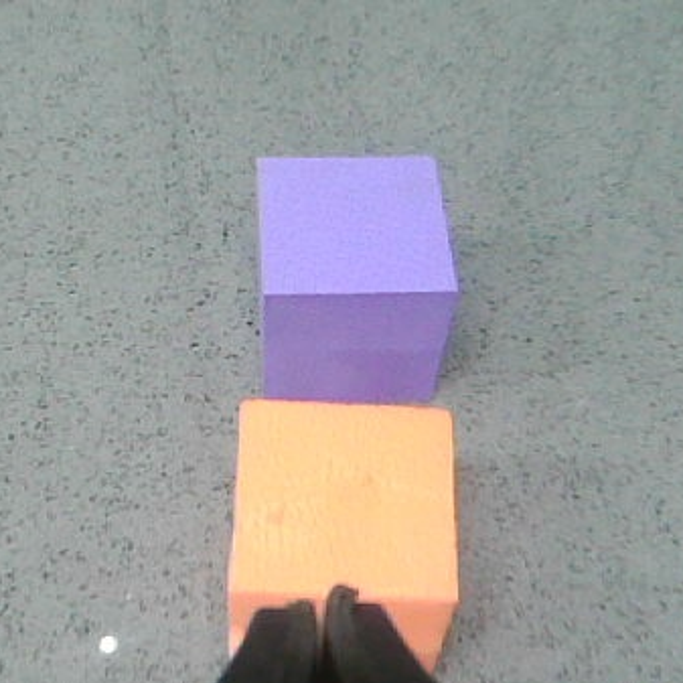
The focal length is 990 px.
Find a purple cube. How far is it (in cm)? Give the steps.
Location: (353, 248)
Endpoints: (261, 281), (454, 278)
Size in the image = sqrt((454 - 261)**2 + (281 - 278)**2) = 193 px
Actual size ~ 6.0 cm
Distance from the camera = focal length * actual size / size in the image = 990 * 6.0 / 193 = 30.8 cm
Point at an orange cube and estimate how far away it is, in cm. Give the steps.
Location: (345, 487)
Endpoints: (234, 525), (455, 540)
Size in the image = sqrt((455 - 234)**2 + (540 - 525)**2) = 222 px
Actual size ~ 5.7 cm
Distance from the camera = focal length * actual size / size in the image = 990 * 5.7 / 222 = 25.4 cm
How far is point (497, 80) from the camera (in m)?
0.457
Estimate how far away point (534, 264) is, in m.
0.396
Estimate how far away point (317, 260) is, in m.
0.311
